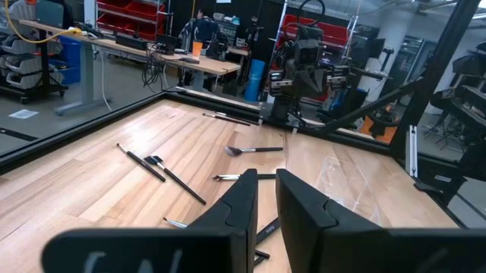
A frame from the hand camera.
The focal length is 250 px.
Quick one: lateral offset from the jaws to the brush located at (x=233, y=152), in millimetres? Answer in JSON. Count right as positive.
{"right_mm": -37}

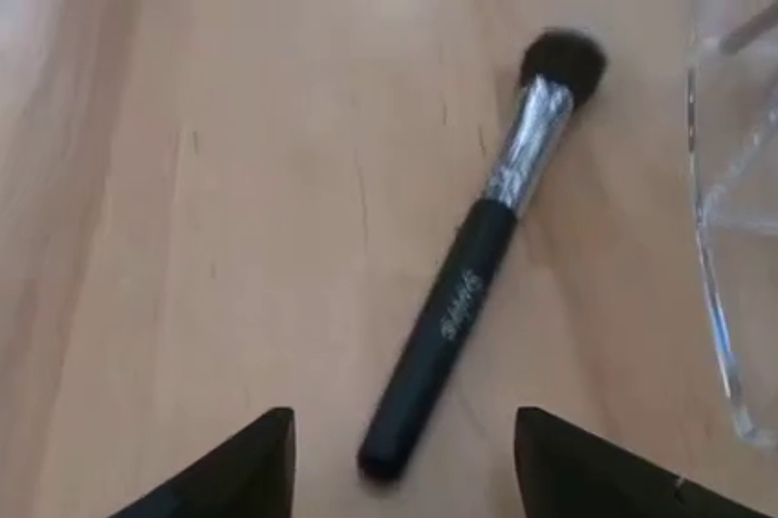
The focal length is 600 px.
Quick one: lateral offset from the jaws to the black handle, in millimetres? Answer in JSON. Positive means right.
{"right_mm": 10}

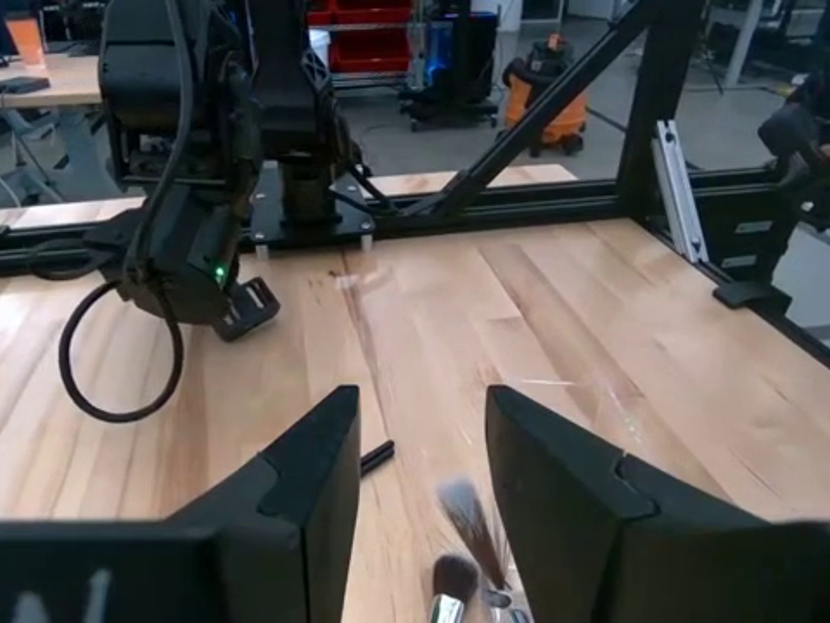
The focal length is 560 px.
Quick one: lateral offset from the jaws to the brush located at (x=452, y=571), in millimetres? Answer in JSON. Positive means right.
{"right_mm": 28}

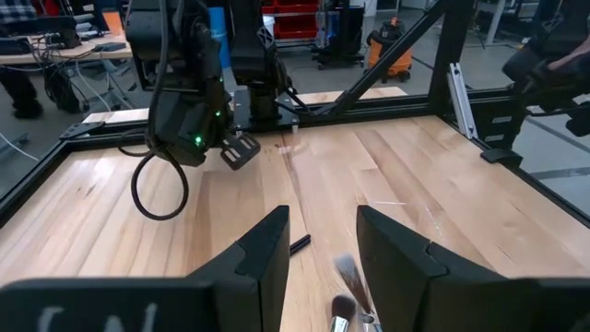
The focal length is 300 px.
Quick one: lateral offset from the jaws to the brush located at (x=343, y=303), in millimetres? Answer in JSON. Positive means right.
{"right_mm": 32}

